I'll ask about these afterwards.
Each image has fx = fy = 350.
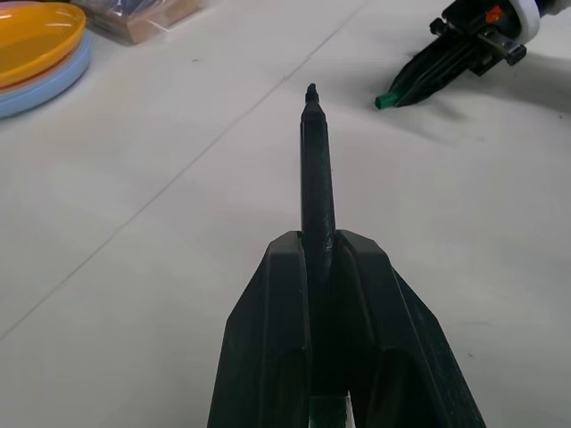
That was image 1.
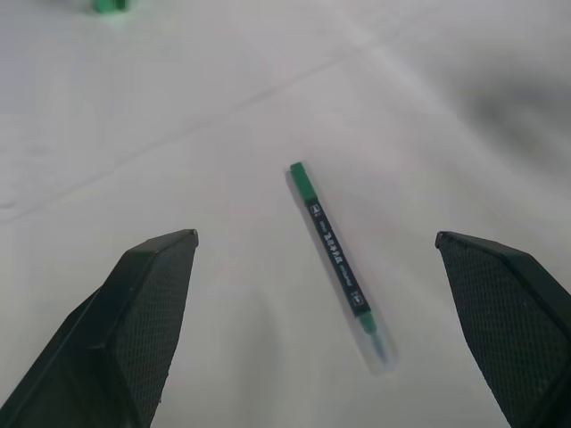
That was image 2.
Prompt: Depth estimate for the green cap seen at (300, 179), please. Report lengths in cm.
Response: 24.9 centimeters

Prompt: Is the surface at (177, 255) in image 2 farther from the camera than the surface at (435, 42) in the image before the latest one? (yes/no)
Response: no

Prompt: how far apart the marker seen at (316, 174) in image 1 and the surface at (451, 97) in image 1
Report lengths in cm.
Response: 25.4 centimeters

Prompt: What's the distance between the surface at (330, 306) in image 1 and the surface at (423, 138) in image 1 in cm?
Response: 23.3 centimeters

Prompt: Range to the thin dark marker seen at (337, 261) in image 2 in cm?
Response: 21.7 centimeters

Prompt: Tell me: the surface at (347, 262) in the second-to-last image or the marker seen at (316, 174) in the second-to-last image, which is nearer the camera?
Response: the surface at (347, 262) in the second-to-last image

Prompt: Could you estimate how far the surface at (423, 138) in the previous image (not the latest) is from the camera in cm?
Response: 27.4 centimeters

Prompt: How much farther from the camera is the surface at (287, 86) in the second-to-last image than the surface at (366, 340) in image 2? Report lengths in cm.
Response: 15.8 centimeters

